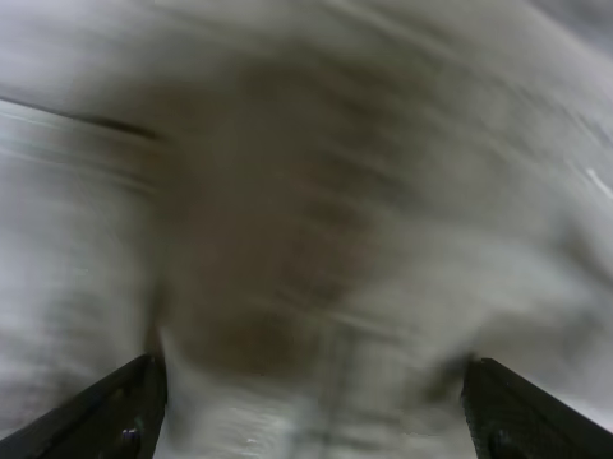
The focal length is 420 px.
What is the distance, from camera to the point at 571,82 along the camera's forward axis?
0.10m

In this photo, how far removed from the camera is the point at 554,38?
0.326ft

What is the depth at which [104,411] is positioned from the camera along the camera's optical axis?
0.07 meters

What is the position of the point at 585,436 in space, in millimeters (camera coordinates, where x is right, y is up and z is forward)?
(40, -30, 58)

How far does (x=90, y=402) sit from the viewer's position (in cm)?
6.9

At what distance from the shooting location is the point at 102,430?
0.229 ft

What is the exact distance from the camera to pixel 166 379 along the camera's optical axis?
0.340 feet

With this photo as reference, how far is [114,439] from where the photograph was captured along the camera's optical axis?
0.07 metres

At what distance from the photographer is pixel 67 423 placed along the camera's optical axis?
63 millimetres

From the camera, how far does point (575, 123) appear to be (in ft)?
0.32
